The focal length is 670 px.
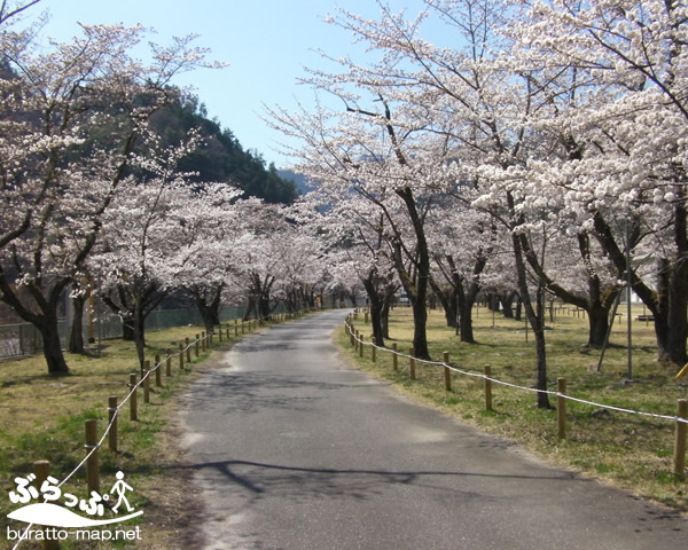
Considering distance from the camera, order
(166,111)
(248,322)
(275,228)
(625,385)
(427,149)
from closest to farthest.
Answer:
(625,385)
(427,149)
(248,322)
(275,228)
(166,111)

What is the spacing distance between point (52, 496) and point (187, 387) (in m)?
10.2

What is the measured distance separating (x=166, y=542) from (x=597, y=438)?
6.54 meters

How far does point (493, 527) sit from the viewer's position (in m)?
6.02

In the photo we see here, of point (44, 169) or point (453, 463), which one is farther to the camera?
point (44, 169)

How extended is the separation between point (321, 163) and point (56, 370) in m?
10.6

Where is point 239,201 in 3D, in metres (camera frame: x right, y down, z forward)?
(-7.45, -5.25, 47.38)

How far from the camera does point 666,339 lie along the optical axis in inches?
667

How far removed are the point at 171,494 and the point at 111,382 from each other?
11654 millimetres

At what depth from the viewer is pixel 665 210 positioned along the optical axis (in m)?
12.0

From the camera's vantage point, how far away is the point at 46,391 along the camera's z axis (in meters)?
16.6

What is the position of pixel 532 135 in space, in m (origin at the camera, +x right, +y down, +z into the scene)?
(3.96, -2.93, 14.02)

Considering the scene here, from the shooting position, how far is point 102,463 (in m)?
8.52

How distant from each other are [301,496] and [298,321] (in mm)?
50316

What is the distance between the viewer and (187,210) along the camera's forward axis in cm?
2655

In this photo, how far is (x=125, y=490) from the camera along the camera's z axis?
727 centimetres

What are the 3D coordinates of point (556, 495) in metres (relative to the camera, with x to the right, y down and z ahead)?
(2.25, 2.33, 7.05)

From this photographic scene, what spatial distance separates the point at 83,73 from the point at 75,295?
706 centimetres

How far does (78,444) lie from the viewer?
9.93 meters

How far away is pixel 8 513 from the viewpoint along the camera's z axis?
6.41 meters

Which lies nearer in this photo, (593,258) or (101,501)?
(101,501)

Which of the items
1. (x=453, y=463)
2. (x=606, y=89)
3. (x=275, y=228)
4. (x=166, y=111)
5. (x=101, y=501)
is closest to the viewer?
(x=101, y=501)
